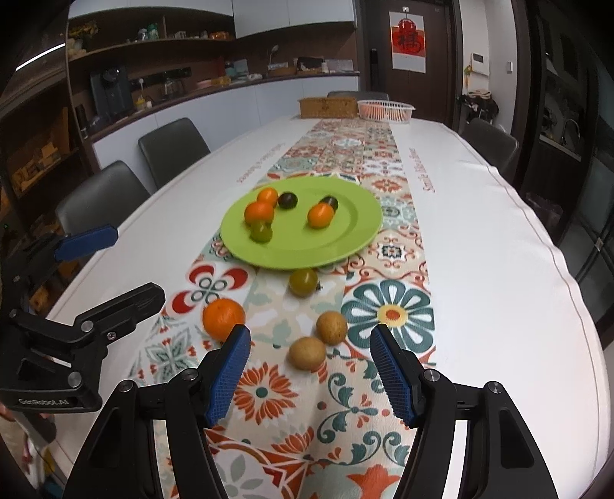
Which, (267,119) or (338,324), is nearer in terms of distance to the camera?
(338,324)

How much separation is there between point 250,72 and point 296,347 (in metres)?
2.56

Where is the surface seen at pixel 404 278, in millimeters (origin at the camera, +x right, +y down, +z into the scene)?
(102, 15, 244)

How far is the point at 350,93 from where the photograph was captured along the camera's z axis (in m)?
1.08

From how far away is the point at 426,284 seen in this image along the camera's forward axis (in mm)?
235

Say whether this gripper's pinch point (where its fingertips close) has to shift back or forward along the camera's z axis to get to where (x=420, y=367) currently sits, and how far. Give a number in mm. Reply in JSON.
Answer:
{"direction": "back", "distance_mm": 48}

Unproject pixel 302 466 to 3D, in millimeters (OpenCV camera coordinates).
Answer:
(-6, 146, 125)

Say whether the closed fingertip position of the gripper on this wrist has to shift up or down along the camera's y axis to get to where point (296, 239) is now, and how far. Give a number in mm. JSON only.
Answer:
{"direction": "up", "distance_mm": 68}

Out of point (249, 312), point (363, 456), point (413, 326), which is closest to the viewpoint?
point (363, 456)

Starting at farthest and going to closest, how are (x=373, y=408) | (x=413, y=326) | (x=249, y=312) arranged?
1. (x=249, y=312)
2. (x=413, y=326)
3. (x=373, y=408)

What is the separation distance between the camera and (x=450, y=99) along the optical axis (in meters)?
1.59

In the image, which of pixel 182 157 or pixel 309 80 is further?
pixel 309 80

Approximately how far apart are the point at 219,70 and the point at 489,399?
2.68 meters

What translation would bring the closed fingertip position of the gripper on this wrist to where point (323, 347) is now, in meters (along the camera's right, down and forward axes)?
(0.009, 0.029, 0.047)

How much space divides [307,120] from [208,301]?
0.95m

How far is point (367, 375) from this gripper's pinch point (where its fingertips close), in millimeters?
84

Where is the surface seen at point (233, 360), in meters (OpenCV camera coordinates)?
(-0.033, 0.041, 0.092)

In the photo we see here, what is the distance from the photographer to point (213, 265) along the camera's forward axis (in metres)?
0.28

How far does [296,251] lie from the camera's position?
276mm

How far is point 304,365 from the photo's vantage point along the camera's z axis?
168 mm

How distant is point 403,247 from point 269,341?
0.633 feet

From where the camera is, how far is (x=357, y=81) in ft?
4.83

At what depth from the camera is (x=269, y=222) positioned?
1.013 feet

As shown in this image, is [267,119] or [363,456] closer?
[363,456]

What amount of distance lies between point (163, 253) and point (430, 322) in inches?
14.42

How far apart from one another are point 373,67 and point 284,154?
2.05 meters

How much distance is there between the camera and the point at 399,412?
7.1 centimetres
